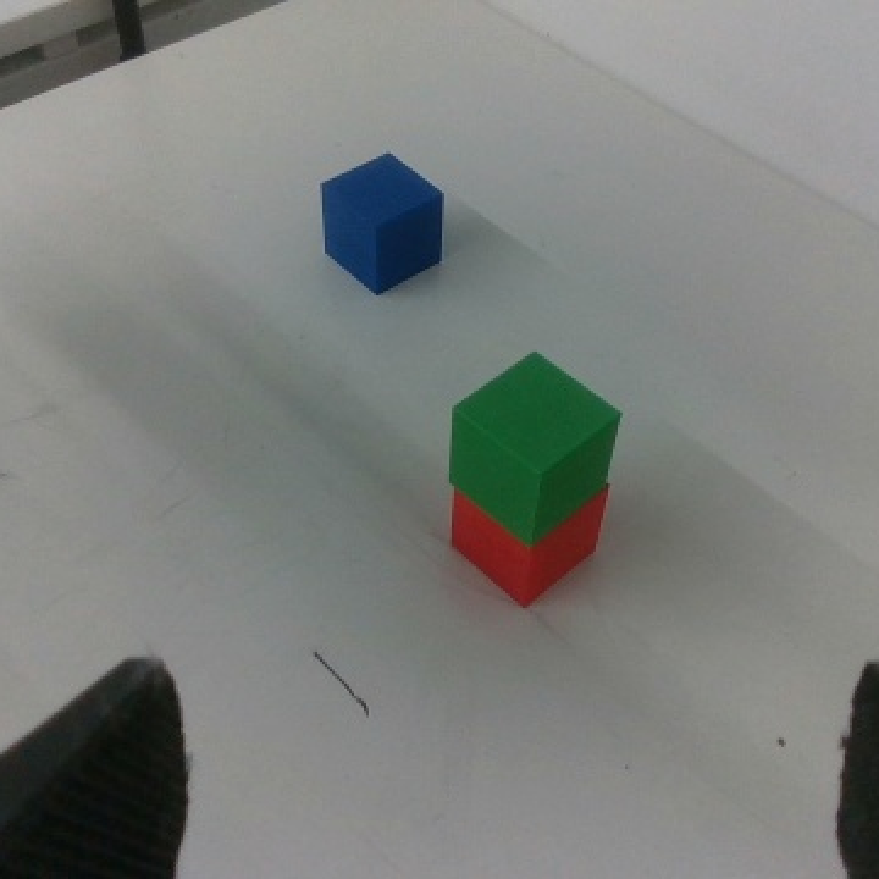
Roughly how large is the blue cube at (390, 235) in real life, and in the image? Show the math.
Physical size ≈ 7.0 cm
Opposite edges: (357, 168), (411, 278)
Size in the image = √((411 - 357)² + (278 - 168)²) = 123 px
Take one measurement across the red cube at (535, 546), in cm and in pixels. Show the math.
Physical size ≈ 6.8 cm
Opposite edges: (455, 548), (597, 546)
Size in the image = √((597 - 455)² + (548 - 546)²) = 142 px
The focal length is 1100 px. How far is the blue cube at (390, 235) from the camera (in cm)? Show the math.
Distance from the camera = focal length × physical size / size in the image = 1100 × 7.0 / 123 = 62.6 cm
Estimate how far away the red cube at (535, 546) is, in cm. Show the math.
Distance from the camera = focal length × physical size / size in the image = 1100 × 6.8 / 142 = 52.7 cm
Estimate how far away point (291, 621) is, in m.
0.508
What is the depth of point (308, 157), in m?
0.738
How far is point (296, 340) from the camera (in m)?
0.624
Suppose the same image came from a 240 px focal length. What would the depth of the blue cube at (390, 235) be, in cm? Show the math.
Distance from the camera = focal length × physical size / size in the image = 240 × 7.0 / 123 = 13.7 cm
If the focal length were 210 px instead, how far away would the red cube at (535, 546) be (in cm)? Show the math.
Distance from the camera = focal length × physical size / size in the image = 210 × 6.8 / 142 = 10.1 cm
